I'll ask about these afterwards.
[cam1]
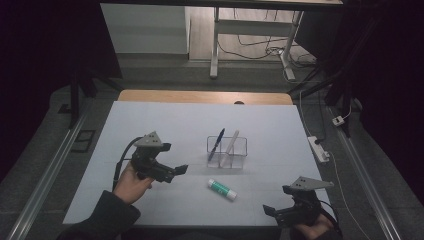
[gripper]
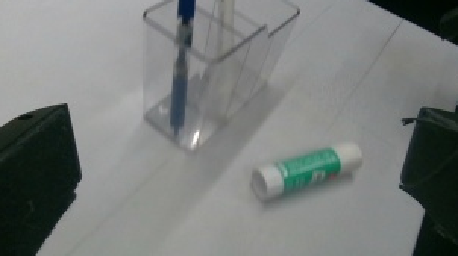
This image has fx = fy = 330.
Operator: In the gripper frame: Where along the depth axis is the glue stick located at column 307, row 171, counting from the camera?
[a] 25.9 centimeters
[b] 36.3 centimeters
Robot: a
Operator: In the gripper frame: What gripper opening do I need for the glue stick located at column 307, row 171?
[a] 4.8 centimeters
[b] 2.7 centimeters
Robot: b
